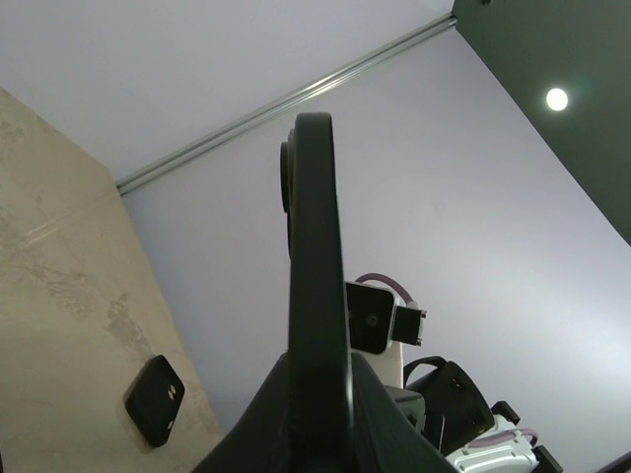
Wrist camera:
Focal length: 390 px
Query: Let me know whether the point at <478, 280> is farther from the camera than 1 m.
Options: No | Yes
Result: No
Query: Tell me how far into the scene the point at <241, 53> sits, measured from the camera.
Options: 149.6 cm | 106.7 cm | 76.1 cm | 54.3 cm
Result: 76.1 cm
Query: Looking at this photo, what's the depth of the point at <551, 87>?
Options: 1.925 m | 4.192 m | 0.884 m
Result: 0.884 m
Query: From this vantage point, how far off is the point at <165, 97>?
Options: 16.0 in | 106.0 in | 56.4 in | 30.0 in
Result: 30.0 in
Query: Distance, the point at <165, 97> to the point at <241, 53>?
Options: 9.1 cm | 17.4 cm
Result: 17.4 cm
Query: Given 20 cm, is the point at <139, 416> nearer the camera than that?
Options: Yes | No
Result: No
